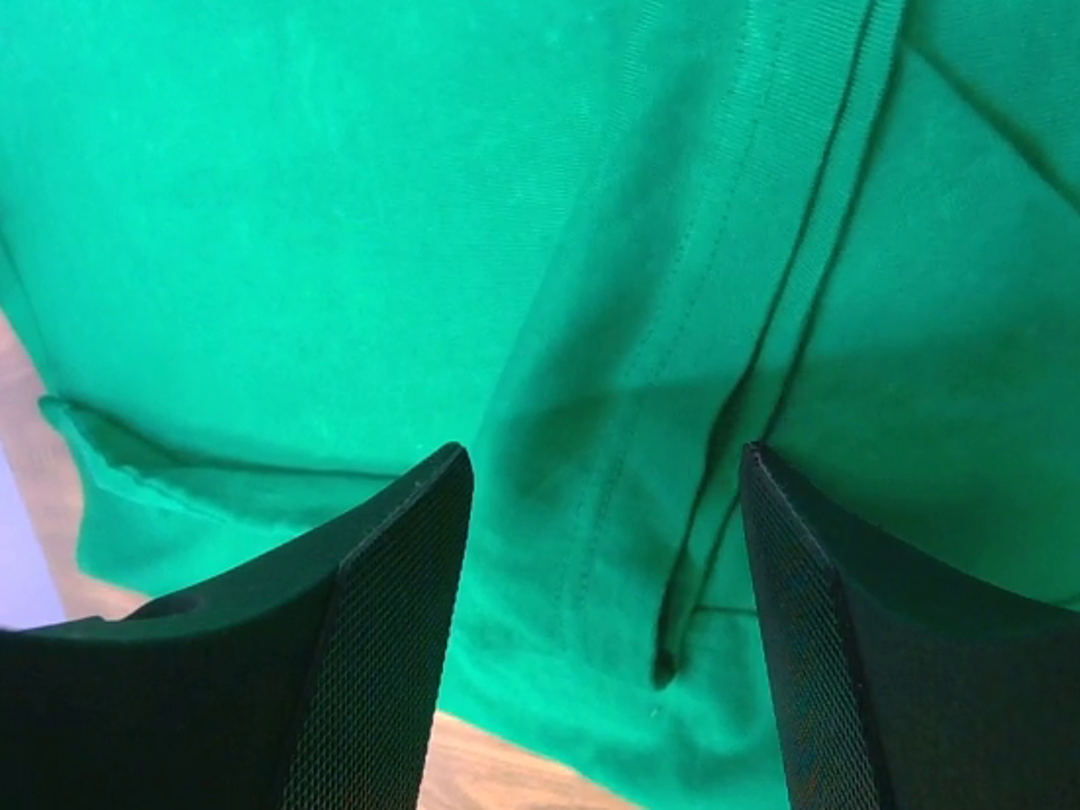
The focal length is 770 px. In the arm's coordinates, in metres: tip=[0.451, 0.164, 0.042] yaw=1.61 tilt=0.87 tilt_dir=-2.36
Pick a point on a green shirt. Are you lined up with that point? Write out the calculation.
Green shirt: at (602, 189)
Going straight down, the gripper lands at: (661, 431)
Offset right in the picture ≈ -0.016 m
Offset up in the picture ≈ 0.051 m
Picture right, in the arm's axes = (cos(yaw), sin(yaw)) = (cos(1.61), sin(1.61)) = (-0.039, 0.999)
Picture up, in the arm's axes = (-sin(yaw), cos(yaw)) = (-0.999, -0.039)
Move = offset right × picture right + offset up × picture up = -0.016 × (-0.039, 0.999) + 0.051 × (-0.999, -0.039) = (-0.050, -0.018) m
Goal = tip + move = (0.451, 0.164) + (-0.050, -0.018) = (0.401, 0.146) m
Distance to move = √((-0.050)² + (-0.018)²) = 0.053 m
Lined up (within 0.02 m)? 0.053 ≥ 0.02, so no
